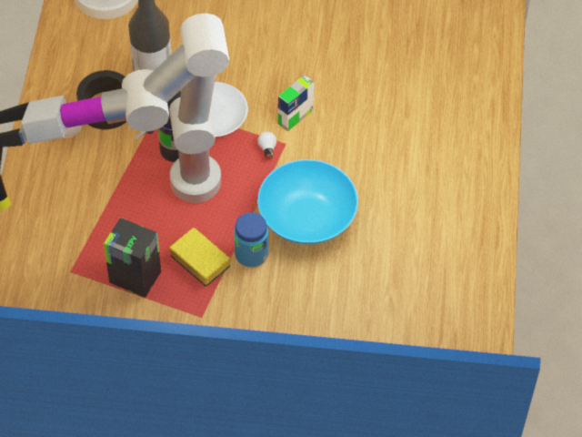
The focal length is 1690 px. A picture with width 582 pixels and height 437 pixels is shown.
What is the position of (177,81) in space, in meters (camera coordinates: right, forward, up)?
(-0.191, 2.856, 0.231)

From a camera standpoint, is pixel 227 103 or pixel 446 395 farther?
pixel 227 103

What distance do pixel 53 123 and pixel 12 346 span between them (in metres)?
0.40

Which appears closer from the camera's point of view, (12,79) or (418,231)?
(418,231)

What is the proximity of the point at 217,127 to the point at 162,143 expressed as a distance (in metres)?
0.13

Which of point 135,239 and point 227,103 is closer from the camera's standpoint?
point 135,239

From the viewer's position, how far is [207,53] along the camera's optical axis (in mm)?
2809

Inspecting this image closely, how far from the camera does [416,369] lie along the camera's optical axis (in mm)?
2654

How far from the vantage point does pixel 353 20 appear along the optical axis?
3408 mm

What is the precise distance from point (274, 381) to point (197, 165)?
1.718 feet

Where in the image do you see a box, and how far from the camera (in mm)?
[133,257], 2940 mm

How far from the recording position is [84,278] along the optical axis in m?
3.06

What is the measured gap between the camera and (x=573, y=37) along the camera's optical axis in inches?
177.56

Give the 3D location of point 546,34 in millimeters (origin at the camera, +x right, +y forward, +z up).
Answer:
(683, 4516, 492)

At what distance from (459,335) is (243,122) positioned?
596mm

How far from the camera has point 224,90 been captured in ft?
10.78

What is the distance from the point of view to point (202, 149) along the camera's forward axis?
9.945ft

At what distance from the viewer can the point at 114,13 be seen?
3387 mm

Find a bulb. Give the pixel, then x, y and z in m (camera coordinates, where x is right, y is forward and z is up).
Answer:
(267, 144), at (-0.044, 3.198, 0.140)
